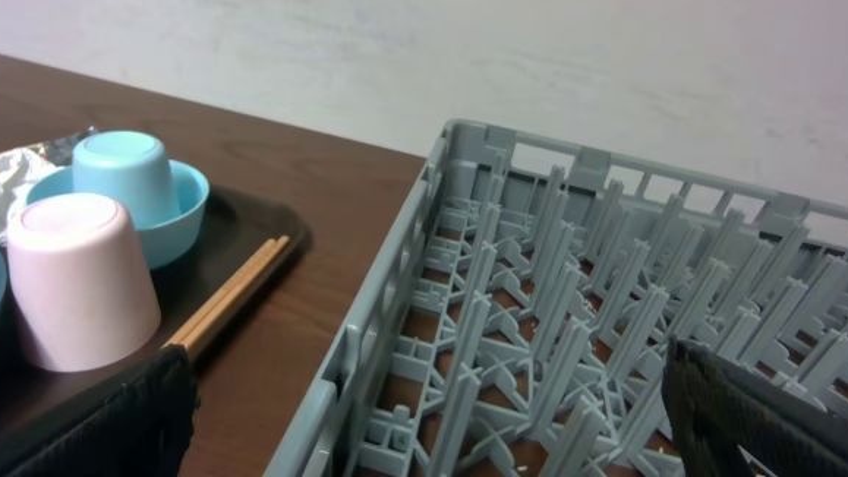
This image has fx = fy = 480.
Please report the left/right offset of the brown tray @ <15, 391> from the gripper. A rough figure will do. Say it as you would aloud.
Answer: Left twenty-two centimetres.
Please report the left/right offset of the light blue bowl @ <167, 237> from the gripper. A rough figure will do. Say it as you would aloud.
Answer: Left eighteen centimetres.
From the tips of the fingers, how far forward along the approach axis is the light blue bowl @ <167, 237>? A rough figure will do. Say it as you would aloud.
Answer: Twenty-three centimetres.
Moving forward 17 centimetres along where it's aimed, does the hand stay short of the brown tray?
Answer: No.
